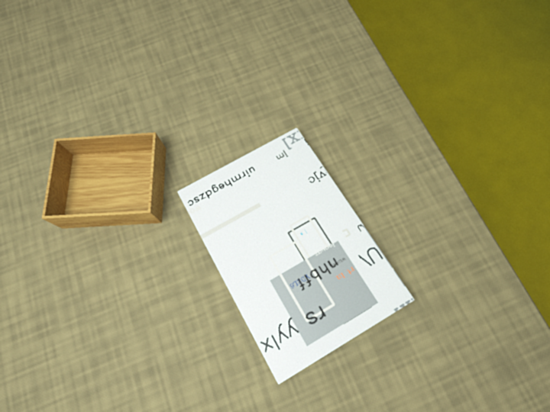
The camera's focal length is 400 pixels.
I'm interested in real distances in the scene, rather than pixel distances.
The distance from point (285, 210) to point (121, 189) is 15.4 cm.
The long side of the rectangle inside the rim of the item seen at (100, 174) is 8.8 cm.
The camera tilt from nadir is 19 degrees.
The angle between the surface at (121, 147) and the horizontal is 89 degrees.
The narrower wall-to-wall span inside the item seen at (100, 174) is 7.1 cm.
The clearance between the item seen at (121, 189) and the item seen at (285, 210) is 1.6 cm.
